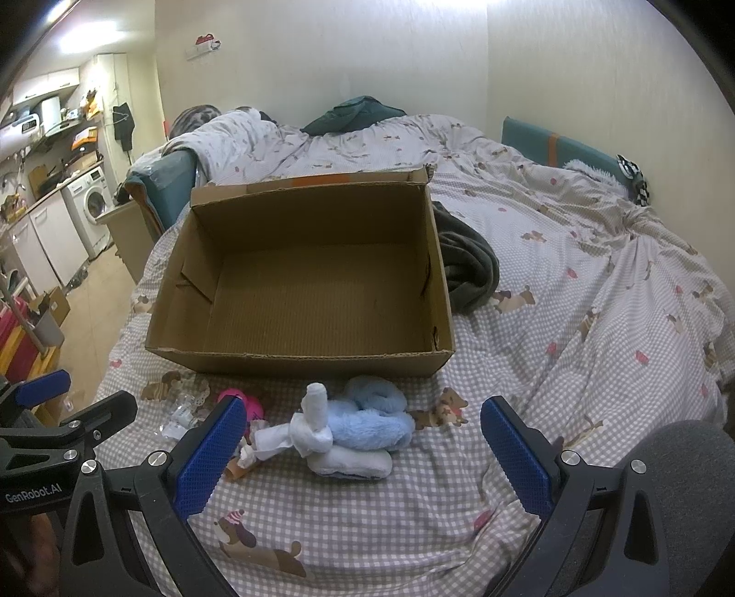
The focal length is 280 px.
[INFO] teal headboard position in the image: (551, 143)
